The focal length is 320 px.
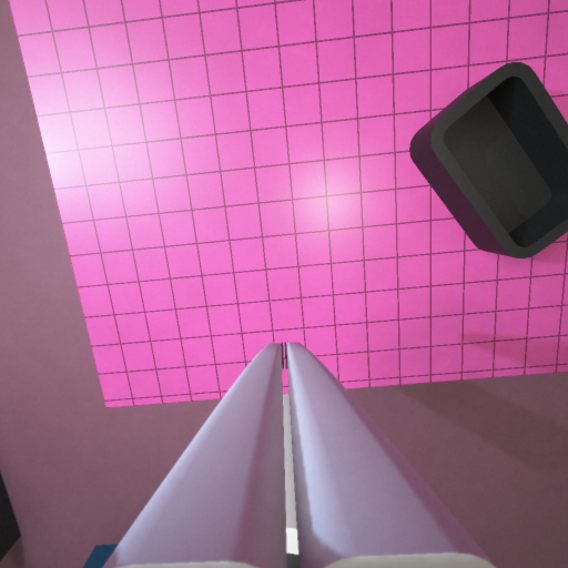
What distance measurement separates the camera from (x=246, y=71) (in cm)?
22.0

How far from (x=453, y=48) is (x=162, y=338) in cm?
29.7

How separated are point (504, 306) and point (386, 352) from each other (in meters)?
0.10

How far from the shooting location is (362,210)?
0.24 metres

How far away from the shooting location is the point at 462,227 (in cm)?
24.2

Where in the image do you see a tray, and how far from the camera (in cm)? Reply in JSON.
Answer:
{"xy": [506, 163], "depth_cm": 23.0}

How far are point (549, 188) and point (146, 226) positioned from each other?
294 millimetres

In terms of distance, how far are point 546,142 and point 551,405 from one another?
4.133ft

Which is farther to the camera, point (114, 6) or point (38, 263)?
point (38, 263)

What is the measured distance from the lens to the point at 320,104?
224 mm

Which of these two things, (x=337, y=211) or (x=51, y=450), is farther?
(x=51, y=450)

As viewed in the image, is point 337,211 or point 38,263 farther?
point 38,263

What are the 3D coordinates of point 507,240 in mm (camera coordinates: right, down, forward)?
(143, -28, 210)

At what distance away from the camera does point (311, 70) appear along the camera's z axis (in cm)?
21.9

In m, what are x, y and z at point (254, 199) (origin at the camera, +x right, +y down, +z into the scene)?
(-0.022, -0.062, 0.239)

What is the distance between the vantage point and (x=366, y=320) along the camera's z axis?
26.0cm

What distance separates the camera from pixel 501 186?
23.3cm

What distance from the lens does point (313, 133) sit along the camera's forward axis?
22.9 cm
